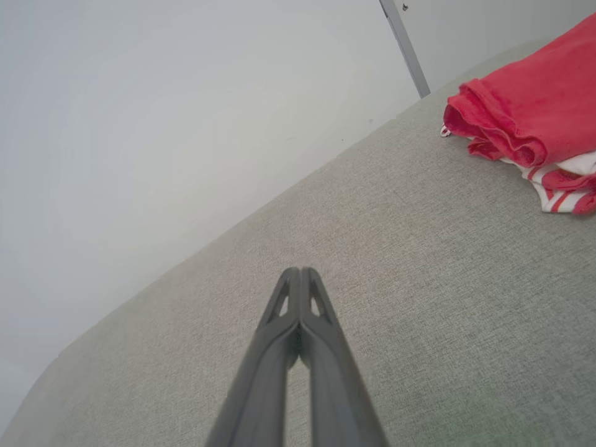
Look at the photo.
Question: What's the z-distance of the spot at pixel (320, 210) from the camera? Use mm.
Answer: 328 millimeters

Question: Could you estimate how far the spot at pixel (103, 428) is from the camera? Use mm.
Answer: 294 millimeters

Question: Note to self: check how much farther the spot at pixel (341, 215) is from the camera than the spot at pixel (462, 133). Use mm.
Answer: 41 millimeters

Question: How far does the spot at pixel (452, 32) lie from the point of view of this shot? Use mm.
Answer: 585 millimeters

